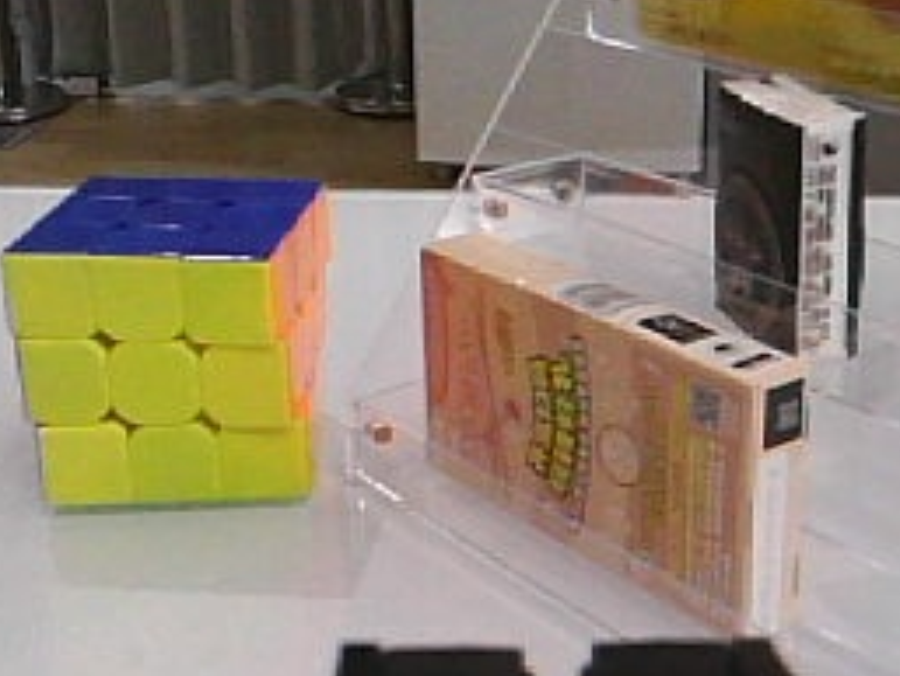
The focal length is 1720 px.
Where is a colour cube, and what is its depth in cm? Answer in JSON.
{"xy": [166, 295], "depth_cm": 55.6}
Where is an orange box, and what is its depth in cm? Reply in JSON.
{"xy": [632, 425], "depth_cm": 50.9}
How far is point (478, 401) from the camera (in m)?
0.568
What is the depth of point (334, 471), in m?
0.614
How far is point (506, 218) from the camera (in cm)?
59.8
